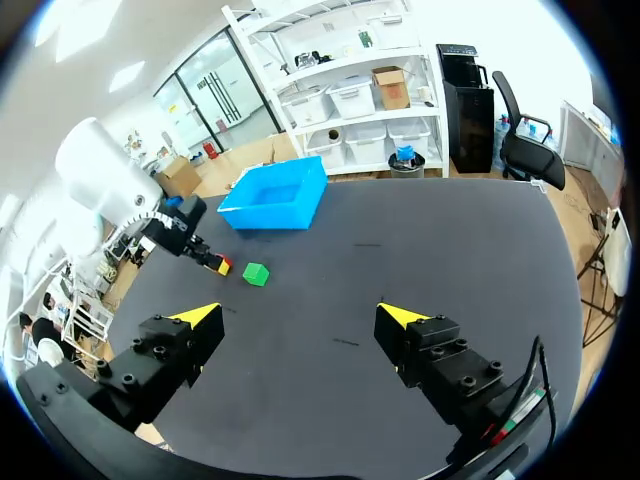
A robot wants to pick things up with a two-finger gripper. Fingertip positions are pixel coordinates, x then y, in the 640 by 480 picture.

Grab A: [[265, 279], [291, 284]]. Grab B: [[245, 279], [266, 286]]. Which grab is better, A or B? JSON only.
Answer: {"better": "B", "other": "finger_hits_object"}

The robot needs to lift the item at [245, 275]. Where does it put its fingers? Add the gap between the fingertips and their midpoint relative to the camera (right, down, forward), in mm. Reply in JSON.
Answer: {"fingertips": [[249, 290], [266, 264]], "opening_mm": 59, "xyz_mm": [-91, 79, 371]}

